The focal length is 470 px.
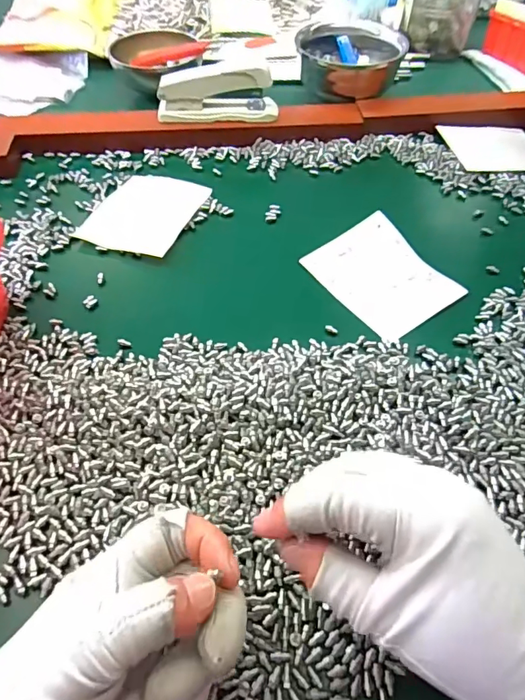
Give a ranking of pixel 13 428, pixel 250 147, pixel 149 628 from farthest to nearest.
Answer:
pixel 250 147, pixel 13 428, pixel 149 628

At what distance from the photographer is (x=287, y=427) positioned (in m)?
0.304

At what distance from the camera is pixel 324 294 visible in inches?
15.23

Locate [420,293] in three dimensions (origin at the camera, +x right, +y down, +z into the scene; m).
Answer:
(0.129, -0.046, 0.387)

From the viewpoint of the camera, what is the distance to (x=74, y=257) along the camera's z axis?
41.5cm

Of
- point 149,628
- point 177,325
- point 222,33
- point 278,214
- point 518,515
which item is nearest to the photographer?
point 149,628

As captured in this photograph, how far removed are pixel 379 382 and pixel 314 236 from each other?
0.169m

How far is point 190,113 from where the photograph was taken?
50.7 centimetres

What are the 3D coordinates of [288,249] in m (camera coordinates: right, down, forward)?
(0.023, -0.088, 0.418)

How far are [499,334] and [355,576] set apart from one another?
24.4 centimetres

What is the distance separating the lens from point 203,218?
17.60 inches

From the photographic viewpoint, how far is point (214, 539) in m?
0.204

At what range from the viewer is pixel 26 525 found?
0.879 feet

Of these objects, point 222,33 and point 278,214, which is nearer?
point 278,214

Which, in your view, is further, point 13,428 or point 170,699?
point 13,428

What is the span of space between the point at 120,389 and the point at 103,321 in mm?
79

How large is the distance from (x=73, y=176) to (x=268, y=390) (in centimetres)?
32.9

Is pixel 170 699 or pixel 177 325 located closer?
pixel 170 699

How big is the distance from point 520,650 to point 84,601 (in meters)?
0.160

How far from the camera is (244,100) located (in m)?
0.511

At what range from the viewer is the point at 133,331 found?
1.181 ft

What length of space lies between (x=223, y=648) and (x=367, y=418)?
16.9 cm

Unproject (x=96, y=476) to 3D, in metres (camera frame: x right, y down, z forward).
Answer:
(-0.099, 0.075, 0.282)
